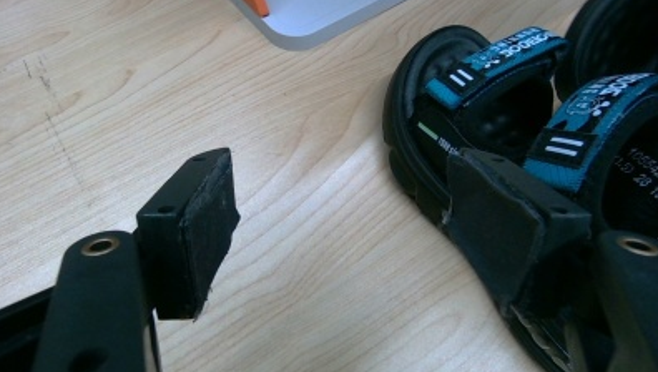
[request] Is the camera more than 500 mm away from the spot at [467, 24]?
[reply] No
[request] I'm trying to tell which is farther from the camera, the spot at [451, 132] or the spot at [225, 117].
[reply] The spot at [225, 117]
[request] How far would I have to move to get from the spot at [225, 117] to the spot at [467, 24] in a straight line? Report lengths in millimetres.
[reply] About 187 mm
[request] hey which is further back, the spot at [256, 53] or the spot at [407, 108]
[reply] The spot at [256, 53]
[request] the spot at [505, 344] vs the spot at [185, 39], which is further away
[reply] The spot at [185, 39]
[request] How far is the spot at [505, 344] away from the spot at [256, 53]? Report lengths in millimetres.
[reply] About 218 mm
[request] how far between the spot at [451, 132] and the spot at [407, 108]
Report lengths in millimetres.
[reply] About 31 mm
